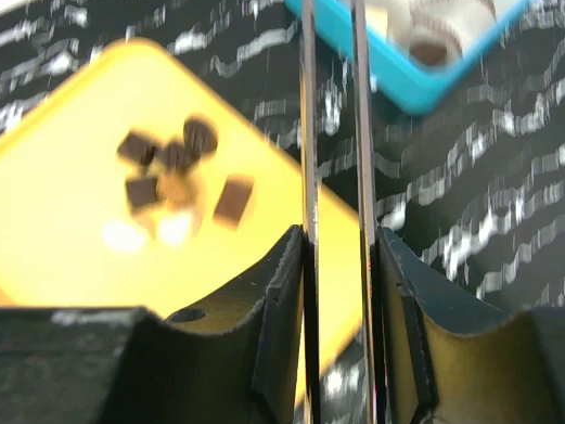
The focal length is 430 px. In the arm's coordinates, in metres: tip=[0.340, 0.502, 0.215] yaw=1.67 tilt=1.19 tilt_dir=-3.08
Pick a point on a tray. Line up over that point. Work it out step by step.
Tray: at (60, 176)
Going straight down, the gripper lands at: (322, 282)
Error right in the picture ≈ -0.212 m
Error up in the picture ≈ 0.083 m
Picture right, in the arm's axes = (cos(yaw), sin(yaw)) = (cos(1.67), sin(1.67)) = (-0.099, 0.995)
Picture up, in the arm's axes = (-sin(yaw), cos(yaw)) = (-0.995, -0.099)
Move = error right × picture right + error up × picture up = -0.212 × (-0.099, 0.995) + 0.083 × (-0.995, -0.099) = (-0.062, -0.219) m
Goal = tip + move = (0.340, 0.502) + (-0.062, -0.219) = (0.278, 0.283) m
Distance to move = √((-0.062)² + (-0.219)²) = 0.228 m
Lined up before moving (within 0.02 m)? 0.228 ≥ 0.02, so no
